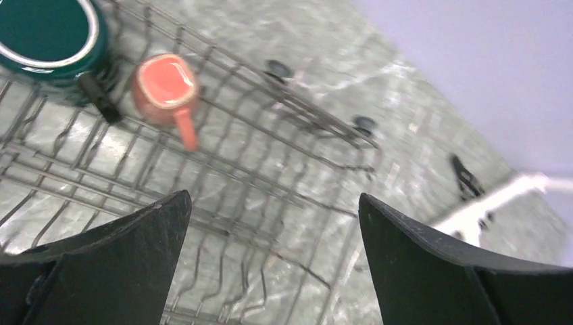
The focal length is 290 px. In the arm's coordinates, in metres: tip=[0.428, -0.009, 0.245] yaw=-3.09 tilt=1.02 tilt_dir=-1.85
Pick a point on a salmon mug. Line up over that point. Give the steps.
Salmon mug: pixel (165, 87)
Where the gripper would land: (193, 186)
Offset right in the image: about -0.043 m
Offset up in the image: about 0.085 m
Image right, in the arm's axes = (cos(yaw), sin(yaw)) = (cos(-3.09), sin(-3.09)) = (-0.999, -0.052)
Image up, in the arm's axes = (-sin(yaw), cos(yaw)) = (0.052, -0.999)
Move = offset right * image right + offset up * image up = -0.043 * (-0.999, -0.052) + 0.085 * (0.052, -0.999) = (0.047, -0.083) m
Target = tip + move = (0.428, -0.009) + (0.047, -0.083) = (0.475, -0.092) m
Distance to move = sqrt(0.047^2 + (-0.083)^2) = 0.095 m
Lined up before moving (within 0.02 m)? 0.095 >= 0.02, so no
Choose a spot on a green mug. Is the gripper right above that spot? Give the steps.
Green mug: pixel (58, 55)
Where the gripper would land: (193, 186)
Offset right in the image: about -0.117 m
Offset up in the image: about 0.099 m
Image right, in the arm's axes = (cos(yaw), sin(yaw)) = (cos(-3.09), sin(-3.09)) = (-0.999, -0.052)
Image up, in the arm's axes = (-sin(yaw), cos(yaw)) = (0.052, -0.999)
Move = offset right * image right + offset up * image up = -0.117 * (-0.999, -0.052) + 0.099 * (0.052, -0.999) = (0.122, -0.093) m
Target = tip + move = (0.428, -0.009) + (0.122, -0.093) = (0.550, -0.102) m
Distance to move = sqrt(0.122^2 + (-0.093)^2) = 0.153 m
Lined up (within 0.02 m)? 0.153 >= 0.02, so no
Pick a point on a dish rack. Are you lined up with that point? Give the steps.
Dish rack: pixel (275, 176)
Where the gripper would land: (193, 186)
Offset right in the image: about 0.104 m
Offset up in the image: about 0.014 m
Image right, in the arm's axes = (cos(yaw), sin(yaw)) = (cos(-3.09), sin(-3.09)) = (-0.999, -0.052)
Image up, in the arm's axes = (-sin(yaw), cos(yaw)) = (0.052, -0.999)
Move = offset right * image right + offset up * image up = 0.104 * (-0.999, -0.052) + 0.014 * (0.052, -0.999) = (-0.103, -0.019) m
Target = tip + move = (0.428, -0.009) + (-0.103, -0.019) = (0.325, -0.028) m
Distance to move = sqrt((-0.103)^2 + (-0.019)^2) = 0.105 m
Lined up (within 0.02 m)? 0.105 >= 0.02, so no
